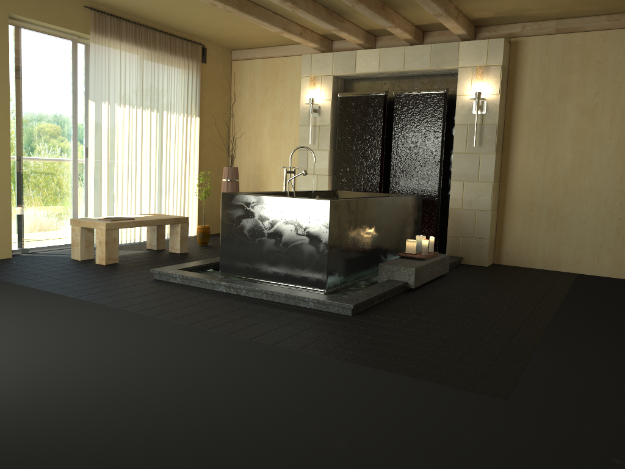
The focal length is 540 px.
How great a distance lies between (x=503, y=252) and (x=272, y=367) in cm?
422

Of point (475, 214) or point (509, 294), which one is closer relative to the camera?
point (509, 294)

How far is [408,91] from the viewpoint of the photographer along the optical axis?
245 inches

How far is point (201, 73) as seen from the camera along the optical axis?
734 centimetres

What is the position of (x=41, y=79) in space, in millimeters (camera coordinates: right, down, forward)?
(-2788, -1512, 5561)

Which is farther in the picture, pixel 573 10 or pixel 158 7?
pixel 158 7

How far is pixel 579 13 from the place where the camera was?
215 inches

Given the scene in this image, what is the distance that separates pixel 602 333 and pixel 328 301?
1.78 m

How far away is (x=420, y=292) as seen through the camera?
447 cm

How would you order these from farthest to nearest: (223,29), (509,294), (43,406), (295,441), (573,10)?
(223,29) → (573,10) → (509,294) → (43,406) → (295,441)

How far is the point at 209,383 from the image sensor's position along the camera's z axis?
242cm

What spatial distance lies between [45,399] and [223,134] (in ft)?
19.7

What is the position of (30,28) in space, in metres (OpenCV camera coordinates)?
(-2.82, -1.98, 5.41)

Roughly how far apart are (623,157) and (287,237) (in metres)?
3.61

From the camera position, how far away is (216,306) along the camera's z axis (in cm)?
377

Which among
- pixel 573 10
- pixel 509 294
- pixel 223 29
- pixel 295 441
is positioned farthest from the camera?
pixel 223 29

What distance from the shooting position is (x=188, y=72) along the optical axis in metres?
7.07

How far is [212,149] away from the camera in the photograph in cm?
767

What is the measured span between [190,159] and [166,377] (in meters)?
5.12

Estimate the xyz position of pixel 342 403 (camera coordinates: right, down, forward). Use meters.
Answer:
(0.13, 0.74, 2.27)

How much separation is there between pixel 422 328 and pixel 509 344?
0.52 metres

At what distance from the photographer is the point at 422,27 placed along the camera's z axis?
622 centimetres

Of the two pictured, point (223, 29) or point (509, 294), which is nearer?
point (509, 294)
